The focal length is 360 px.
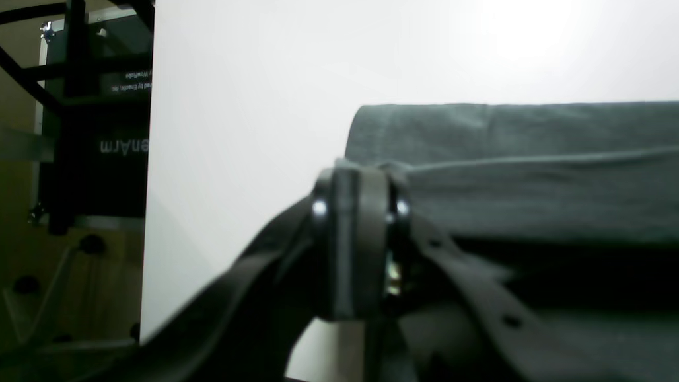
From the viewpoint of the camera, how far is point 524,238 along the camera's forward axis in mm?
143

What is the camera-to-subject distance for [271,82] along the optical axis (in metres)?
0.23

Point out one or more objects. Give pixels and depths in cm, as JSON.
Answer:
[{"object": "T-shirt", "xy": [587, 168], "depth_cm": 14.1}, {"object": "black stand", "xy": [74, 49], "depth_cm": 94.8}]

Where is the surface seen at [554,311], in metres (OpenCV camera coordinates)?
(0.092, 0.052, 0.146)

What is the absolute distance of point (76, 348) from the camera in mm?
1325

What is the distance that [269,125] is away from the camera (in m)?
0.22

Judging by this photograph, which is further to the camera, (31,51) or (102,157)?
(31,51)

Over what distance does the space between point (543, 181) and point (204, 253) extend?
200 millimetres

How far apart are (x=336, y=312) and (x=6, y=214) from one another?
7.137ft

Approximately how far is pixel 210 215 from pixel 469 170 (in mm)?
165

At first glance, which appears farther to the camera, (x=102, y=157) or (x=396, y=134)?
(x=102, y=157)

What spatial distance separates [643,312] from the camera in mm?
136

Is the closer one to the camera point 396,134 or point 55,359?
point 396,134

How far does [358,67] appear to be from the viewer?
0.20 meters

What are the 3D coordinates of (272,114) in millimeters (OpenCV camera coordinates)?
(-40, -46, 223)

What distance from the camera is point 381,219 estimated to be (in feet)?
0.30

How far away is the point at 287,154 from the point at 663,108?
0.18 meters

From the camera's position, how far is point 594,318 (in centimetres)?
14.1
